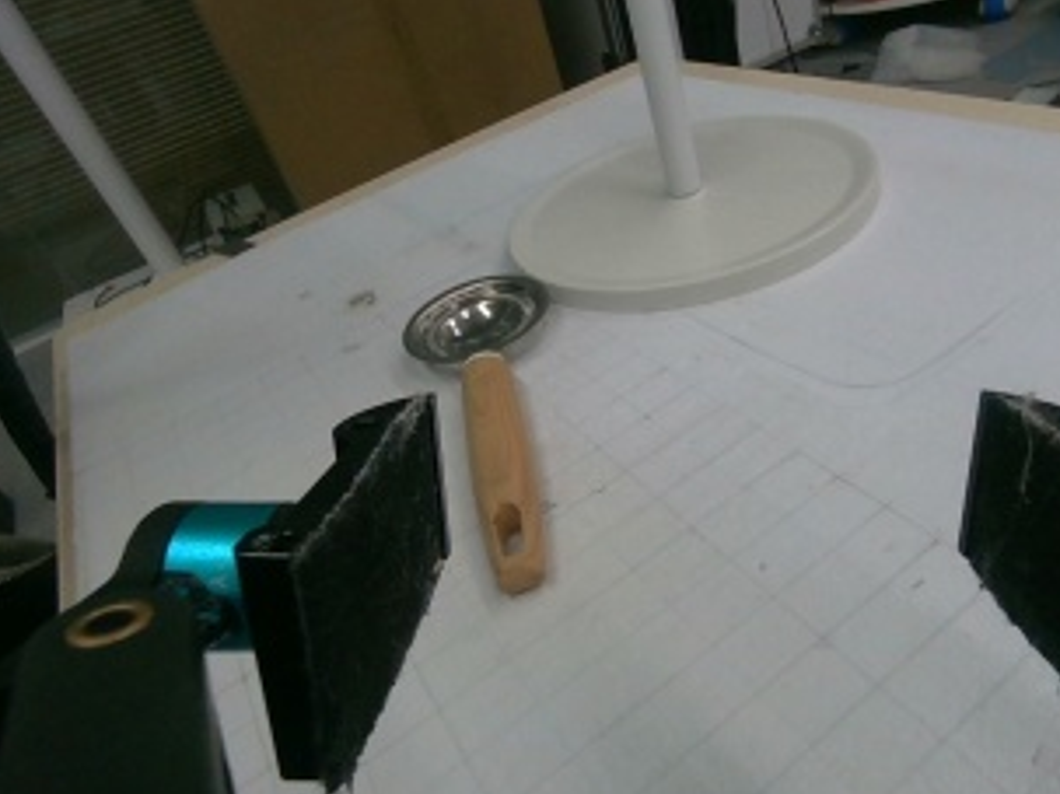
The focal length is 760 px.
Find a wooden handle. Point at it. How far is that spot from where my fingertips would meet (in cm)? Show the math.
Where the fingertips would meet: at (686, 455), depth ≈ 11.2 cm
Wooden handle: at (505, 484), depth ≈ 26.3 cm
Forward = object depth - fingertip depth = 26.3 - 11.2 = 15.1 cm
Right of the fingertips ≈ -5.1 cm
Down from the fingertips ≈ 1.9 cm
Total distance = sqrt(forward^2 + right^2 + down^2) = sqrt(15.1^2 + (-5.1)^2 + 1.9^2) = 16.1 cm
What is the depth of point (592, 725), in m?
0.204
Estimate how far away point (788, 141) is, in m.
0.445
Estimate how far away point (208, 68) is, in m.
1.944
